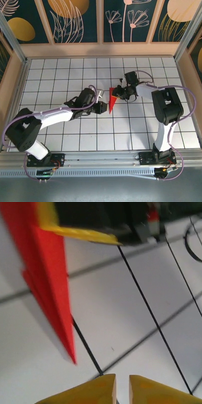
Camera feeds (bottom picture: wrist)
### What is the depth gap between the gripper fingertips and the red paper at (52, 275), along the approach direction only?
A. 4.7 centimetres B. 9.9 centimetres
B.

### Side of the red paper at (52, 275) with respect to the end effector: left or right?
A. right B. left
B.

